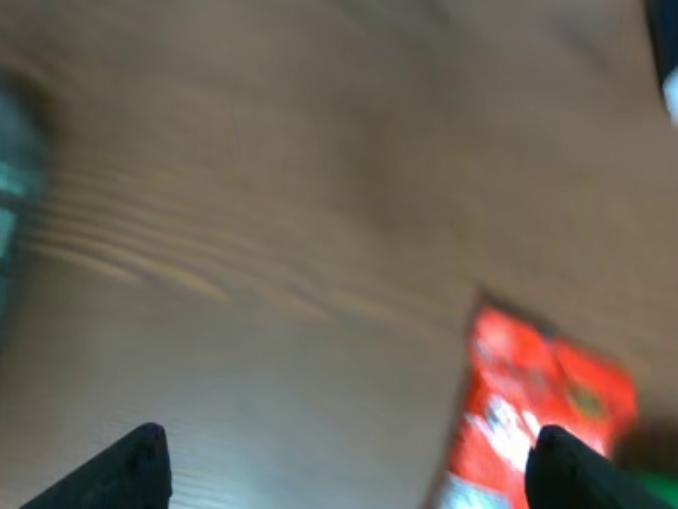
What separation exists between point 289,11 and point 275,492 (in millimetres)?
334

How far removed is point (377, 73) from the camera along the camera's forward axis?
16.01 inches

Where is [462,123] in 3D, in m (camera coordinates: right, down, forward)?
(0.089, -0.094, 0.404)

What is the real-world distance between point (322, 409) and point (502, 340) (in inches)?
4.96

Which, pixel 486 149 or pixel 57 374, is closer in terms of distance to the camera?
pixel 57 374

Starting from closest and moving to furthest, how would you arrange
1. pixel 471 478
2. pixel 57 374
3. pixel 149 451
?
pixel 149 451, pixel 471 478, pixel 57 374

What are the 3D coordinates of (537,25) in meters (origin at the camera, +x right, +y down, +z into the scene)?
(0.148, -0.172, 0.419)

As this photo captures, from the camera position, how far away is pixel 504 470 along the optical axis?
13.33 inches

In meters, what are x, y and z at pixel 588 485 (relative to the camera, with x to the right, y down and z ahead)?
(0.031, 0.029, 0.070)

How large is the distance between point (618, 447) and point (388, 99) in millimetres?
288

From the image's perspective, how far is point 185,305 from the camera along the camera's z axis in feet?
1.230

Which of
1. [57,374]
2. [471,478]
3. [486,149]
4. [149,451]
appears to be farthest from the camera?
[486,149]

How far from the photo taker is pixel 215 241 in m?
0.382

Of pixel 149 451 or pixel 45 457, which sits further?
pixel 45 457

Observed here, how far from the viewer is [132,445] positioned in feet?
0.276

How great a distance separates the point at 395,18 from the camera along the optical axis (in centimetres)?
41.4

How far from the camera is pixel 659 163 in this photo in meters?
0.408

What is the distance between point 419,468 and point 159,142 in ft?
0.923

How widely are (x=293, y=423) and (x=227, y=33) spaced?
276 mm

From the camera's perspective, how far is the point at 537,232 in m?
0.395

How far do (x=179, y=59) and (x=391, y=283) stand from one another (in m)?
0.218

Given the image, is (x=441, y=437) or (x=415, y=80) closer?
(x=441, y=437)

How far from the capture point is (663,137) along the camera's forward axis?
1.349ft
